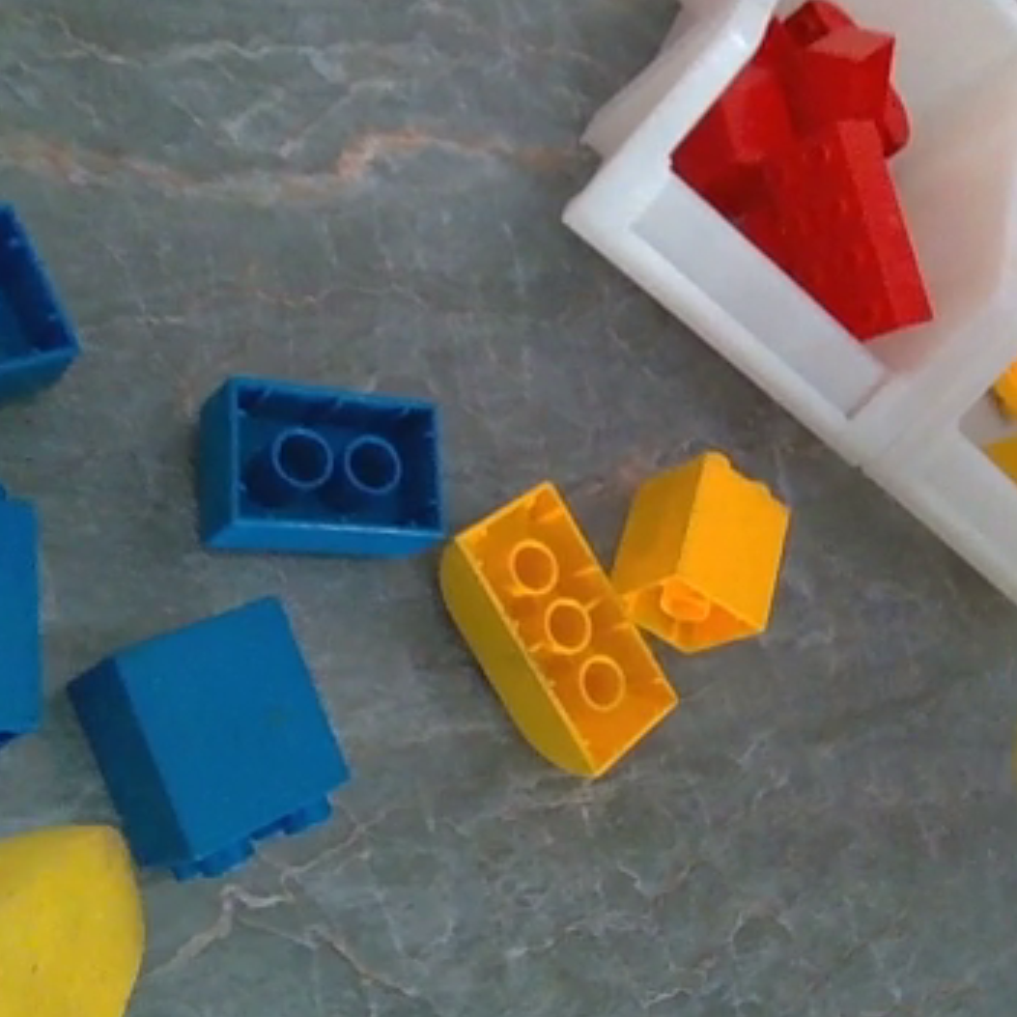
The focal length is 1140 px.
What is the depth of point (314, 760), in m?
0.212
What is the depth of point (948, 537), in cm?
36.8
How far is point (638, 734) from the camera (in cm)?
27.1
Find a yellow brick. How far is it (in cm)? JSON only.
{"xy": [702, 534], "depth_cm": 29.3}
